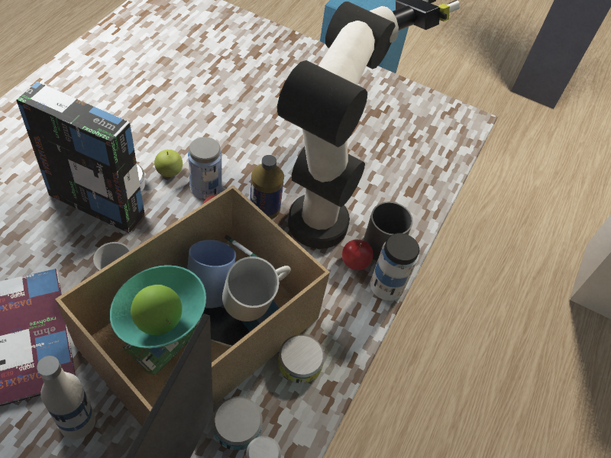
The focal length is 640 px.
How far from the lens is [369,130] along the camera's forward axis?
5.223 ft

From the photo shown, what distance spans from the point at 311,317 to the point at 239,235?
9.12 inches

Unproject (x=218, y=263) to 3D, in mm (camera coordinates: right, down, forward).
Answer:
(-172, 68, 1260)

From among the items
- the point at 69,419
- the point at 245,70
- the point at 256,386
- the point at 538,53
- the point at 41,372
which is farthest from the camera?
the point at 538,53

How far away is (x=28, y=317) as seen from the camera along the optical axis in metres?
1.19

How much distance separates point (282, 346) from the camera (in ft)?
3.88

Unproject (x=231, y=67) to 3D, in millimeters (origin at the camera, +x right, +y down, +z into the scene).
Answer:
(-195, -423, 1676)

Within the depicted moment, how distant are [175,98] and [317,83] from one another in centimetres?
70.4

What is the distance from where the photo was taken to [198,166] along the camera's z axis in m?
1.32

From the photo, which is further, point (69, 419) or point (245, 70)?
point (245, 70)

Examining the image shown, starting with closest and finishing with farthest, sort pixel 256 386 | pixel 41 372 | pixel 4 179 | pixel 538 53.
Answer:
pixel 41 372 < pixel 256 386 < pixel 4 179 < pixel 538 53

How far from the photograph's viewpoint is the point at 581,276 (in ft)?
7.42

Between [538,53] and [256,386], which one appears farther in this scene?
[538,53]

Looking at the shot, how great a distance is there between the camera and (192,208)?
1.39m

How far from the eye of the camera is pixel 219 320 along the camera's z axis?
4.027ft

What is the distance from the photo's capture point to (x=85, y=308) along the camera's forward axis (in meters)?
1.11

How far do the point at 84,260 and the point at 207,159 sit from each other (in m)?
0.32

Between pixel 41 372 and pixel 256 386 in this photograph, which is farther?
pixel 256 386

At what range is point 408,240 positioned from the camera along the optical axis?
1.22 m

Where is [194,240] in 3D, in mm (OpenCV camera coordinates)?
(-215, 23, 1241)

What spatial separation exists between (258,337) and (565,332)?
1.49 meters

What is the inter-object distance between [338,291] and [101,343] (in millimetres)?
468

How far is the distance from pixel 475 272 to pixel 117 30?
1.44 metres
